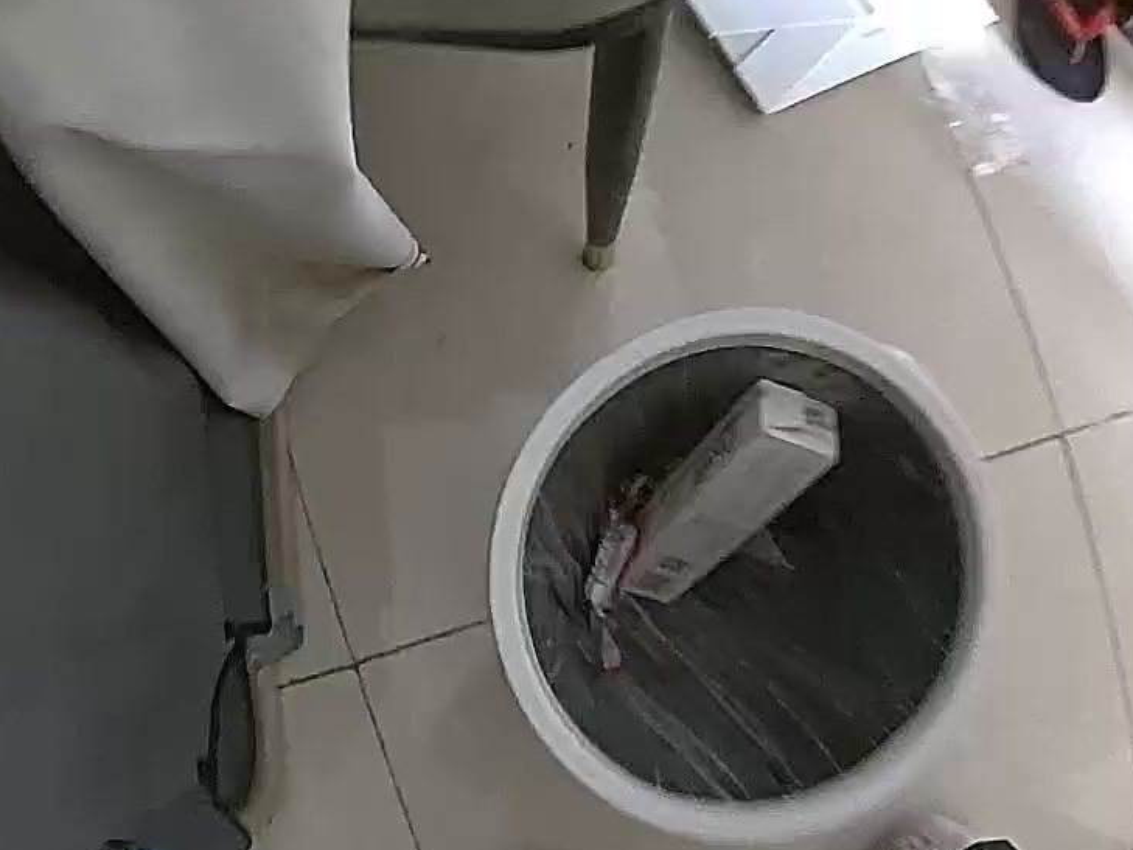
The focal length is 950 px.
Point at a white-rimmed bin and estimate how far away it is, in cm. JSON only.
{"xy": [774, 707], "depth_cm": 51.0}
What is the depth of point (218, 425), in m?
0.603
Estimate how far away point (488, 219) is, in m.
0.678
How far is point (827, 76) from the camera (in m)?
0.667
